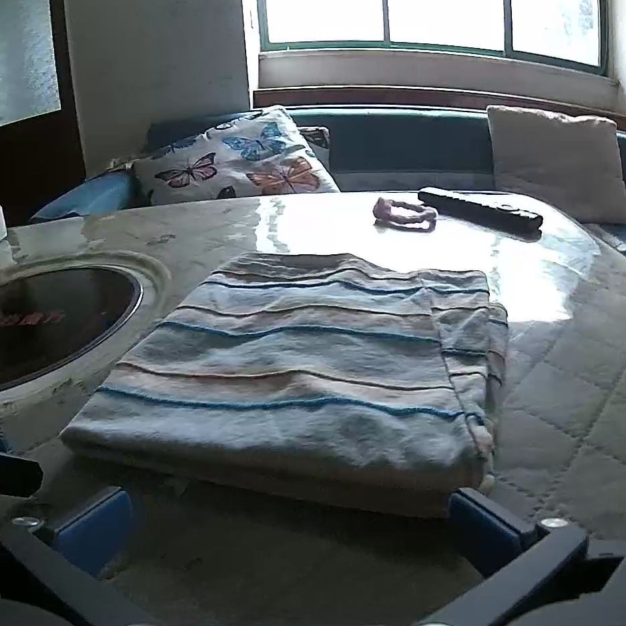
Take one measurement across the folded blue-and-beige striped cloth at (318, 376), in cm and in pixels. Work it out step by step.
Physical span ≈ 21.1 cm
Opposite edges: (127, 352), (498, 400)
Span in pixels = sqrt((498 - 127)^2 + (400 - 352)^2) = 374 px
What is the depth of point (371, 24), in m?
2.230
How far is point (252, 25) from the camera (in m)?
2.050
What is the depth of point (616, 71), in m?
2.076
